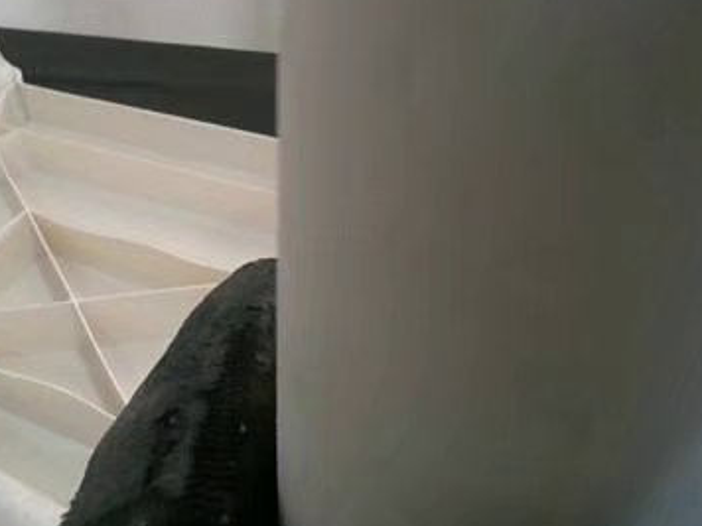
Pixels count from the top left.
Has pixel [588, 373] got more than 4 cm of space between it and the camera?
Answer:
yes
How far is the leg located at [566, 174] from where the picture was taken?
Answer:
5.7 cm
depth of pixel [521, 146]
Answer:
5.7 cm
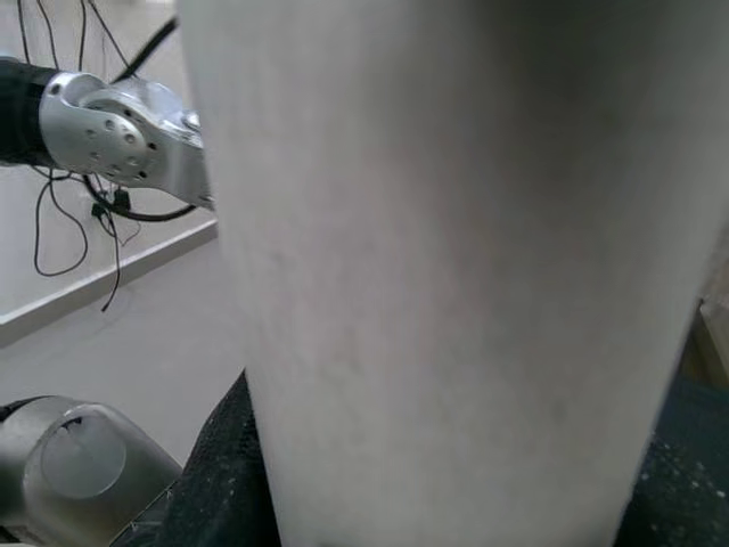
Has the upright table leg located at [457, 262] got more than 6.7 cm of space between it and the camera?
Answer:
no
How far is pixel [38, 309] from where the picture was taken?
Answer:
114.3 cm
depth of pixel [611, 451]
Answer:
6.1 cm
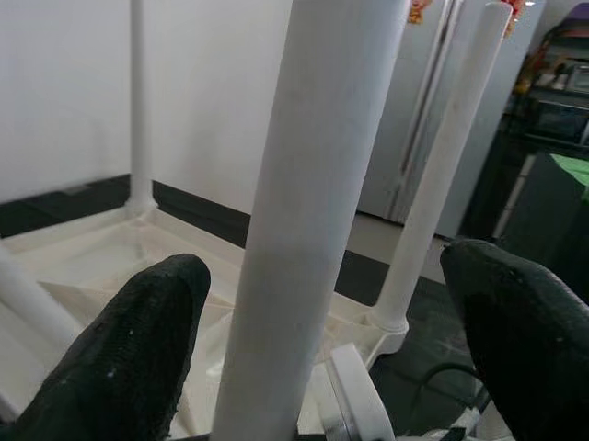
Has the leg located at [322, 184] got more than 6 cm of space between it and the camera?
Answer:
yes
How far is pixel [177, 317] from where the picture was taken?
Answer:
7.6 cm
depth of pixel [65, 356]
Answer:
6.2 cm
